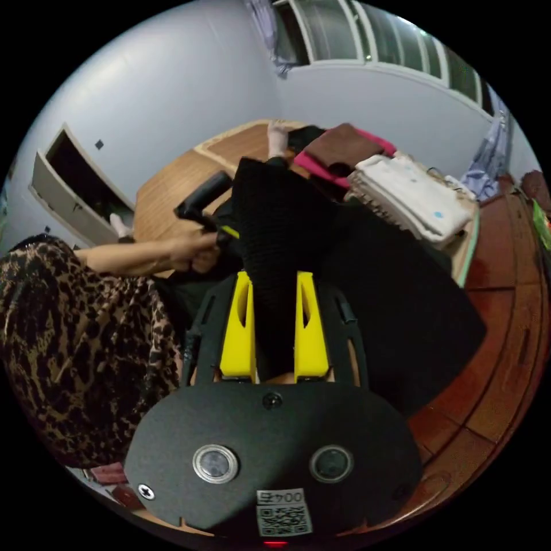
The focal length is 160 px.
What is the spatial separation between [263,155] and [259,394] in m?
1.520

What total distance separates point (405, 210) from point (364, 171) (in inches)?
6.37

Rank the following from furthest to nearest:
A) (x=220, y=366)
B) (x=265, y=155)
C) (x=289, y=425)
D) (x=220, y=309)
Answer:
(x=265, y=155)
(x=220, y=309)
(x=220, y=366)
(x=289, y=425)

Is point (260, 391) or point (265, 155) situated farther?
point (265, 155)

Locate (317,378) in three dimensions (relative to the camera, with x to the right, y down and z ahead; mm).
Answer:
(17, 42, 60)

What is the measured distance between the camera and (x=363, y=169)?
36.3 centimetres

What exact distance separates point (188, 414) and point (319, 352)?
58 millimetres

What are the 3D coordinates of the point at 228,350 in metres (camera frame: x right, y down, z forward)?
(-0.022, 0.032, 0.066)

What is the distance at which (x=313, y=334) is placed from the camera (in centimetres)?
7.4

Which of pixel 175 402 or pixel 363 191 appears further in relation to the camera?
pixel 363 191

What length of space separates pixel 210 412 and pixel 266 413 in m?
0.018

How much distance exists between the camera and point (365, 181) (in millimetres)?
379

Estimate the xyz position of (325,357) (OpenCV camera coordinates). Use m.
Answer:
(0.021, 0.034, 0.065)

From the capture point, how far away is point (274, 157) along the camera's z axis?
0.644 metres

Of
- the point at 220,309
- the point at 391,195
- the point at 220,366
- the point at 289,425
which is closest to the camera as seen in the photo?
the point at 289,425

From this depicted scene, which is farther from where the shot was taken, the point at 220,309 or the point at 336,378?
the point at 220,309

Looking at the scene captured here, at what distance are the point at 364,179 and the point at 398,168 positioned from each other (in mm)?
154

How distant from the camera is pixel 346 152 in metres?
0.443

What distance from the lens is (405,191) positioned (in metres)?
0.319

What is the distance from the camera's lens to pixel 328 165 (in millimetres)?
454

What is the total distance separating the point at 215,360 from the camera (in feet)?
0.204

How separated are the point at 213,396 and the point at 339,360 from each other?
0.053 metres

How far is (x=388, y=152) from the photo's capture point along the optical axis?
420 mm
